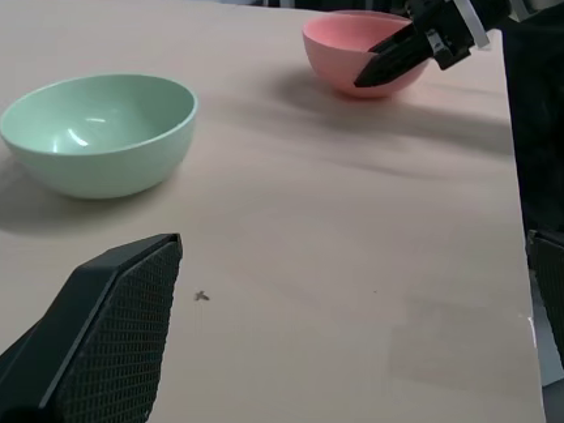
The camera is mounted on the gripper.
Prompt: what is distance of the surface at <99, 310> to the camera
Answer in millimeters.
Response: 70 millimeters

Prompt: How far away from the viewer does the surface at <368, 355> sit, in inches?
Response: 10 inches

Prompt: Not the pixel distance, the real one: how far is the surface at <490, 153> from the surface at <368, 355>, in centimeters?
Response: 25 centimeters

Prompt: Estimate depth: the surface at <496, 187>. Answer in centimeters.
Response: 39 centimeters

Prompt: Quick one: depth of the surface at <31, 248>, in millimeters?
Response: 332 millimeters

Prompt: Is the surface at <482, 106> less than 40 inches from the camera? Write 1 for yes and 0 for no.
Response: 1

